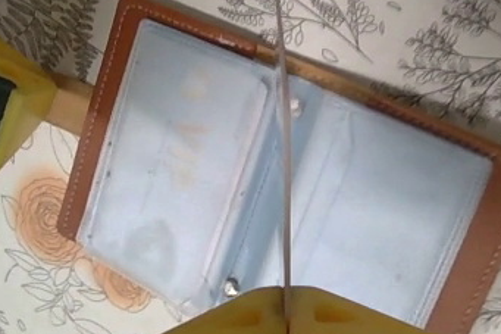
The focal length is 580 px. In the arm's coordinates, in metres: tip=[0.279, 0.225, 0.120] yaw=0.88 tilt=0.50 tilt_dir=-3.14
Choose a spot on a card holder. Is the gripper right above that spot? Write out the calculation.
Card holder: at (410, 206)
Spot straight below the gripper: (381, 188)
Offset right in the picture: about 0.009 m
Offset up in the picture: about -0.007 m
Picture right, in the arm's axes = (cos(yaw), sin(yaw)) = (cos(0.88), sin(0.88)) = (0.637, 0.771)
Picture up, in the arm's axes = (-sin(yaw), cos(yaw)) = (-0.771, 0.637)
Move = offset right * picture right + offset up * picture up = 0.009 * (0.637, 0.771) + (-0.007) * (-0.771, 0.637) = (0.011, 0.002) m
New position = tip + move = (0.279, 0.225) + (0.011, 0.002) = (0.290, 0.227) m
Length of the move = sqrt(0.011^2 + 0.002^2) = 0.011 m
Lined up (within 0.02 m)? 0.011 < 0.02, so yes
